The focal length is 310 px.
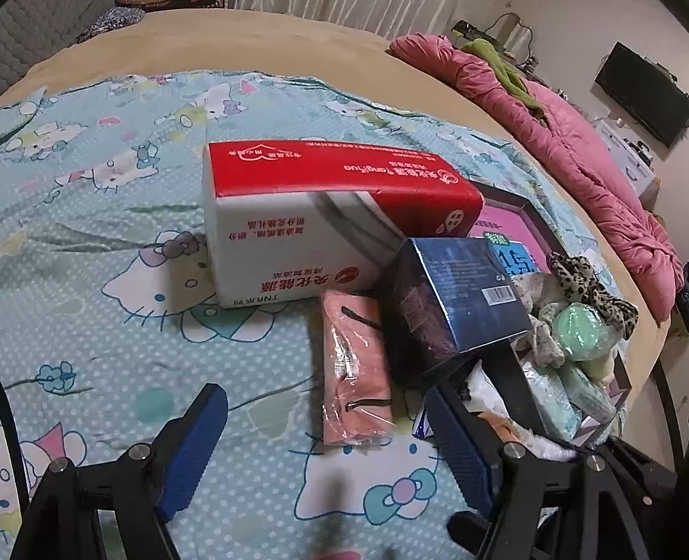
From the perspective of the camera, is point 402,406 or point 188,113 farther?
point 188,113

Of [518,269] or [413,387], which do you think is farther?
[518,269]

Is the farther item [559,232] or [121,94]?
[559,232]

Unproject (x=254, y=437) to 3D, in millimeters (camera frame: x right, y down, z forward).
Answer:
(-48, 84, 146)

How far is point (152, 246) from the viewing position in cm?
19.2

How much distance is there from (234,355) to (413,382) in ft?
0.381

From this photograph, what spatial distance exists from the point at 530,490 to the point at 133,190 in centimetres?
30.5

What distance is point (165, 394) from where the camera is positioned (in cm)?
13.8

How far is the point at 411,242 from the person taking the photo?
7.08 inches

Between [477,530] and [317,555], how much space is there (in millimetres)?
81

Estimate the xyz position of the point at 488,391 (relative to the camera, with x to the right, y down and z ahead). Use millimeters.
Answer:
(92, 68, 172)

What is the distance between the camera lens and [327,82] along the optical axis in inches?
19.66

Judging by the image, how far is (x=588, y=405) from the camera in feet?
0.637

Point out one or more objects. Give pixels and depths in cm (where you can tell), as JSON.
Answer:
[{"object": "pink quilt", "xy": [585, 152]}, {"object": "dark blue box", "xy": [454, 295], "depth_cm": 16.6}, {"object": "pink plastic-wrapped soft pack", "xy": [358, 370], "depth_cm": 16.9}, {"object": "cartoon-cat sheet", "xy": [78, 253], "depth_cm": 16.5}, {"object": "red-and-white carton", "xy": [292, 233], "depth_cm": 15.5}]

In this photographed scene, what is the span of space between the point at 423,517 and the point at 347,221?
0.578 feet

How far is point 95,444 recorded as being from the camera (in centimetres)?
10.3

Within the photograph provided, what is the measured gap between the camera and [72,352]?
0.123m

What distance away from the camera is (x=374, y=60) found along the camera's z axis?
2.561 ft
